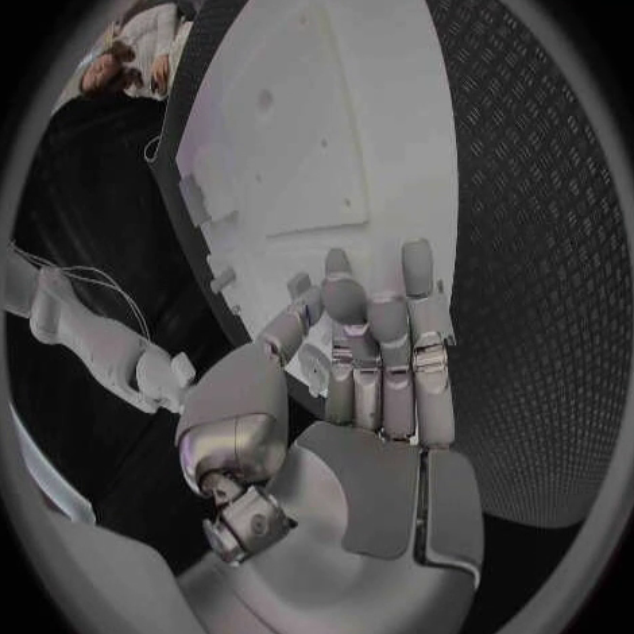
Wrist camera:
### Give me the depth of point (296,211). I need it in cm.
~12.5 cm

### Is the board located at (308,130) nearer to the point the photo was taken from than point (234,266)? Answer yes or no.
Yes

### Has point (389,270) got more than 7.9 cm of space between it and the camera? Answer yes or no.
Yes

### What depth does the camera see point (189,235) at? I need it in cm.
~38.6 cm

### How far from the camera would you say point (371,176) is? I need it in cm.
~8.8 cm

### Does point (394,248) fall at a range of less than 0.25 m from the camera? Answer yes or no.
Yes

